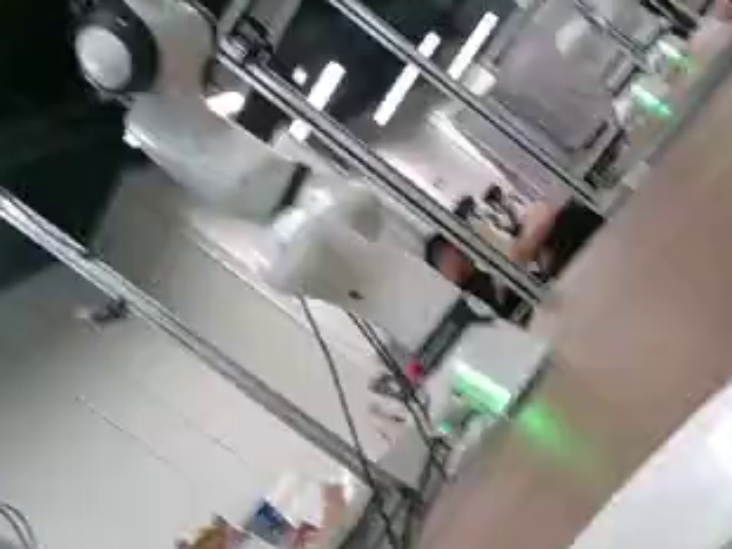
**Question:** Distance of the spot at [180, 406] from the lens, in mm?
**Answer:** 5273 millimeters

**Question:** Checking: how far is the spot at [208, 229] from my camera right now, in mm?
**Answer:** 5672 millimeters

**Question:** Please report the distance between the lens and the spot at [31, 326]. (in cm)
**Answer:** 538.0 centimeters

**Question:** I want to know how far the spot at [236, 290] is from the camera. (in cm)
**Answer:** 564.9 centimeters

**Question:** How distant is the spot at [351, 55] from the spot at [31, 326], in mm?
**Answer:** 2379 millimeters

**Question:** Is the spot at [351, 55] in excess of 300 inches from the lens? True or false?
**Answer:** false

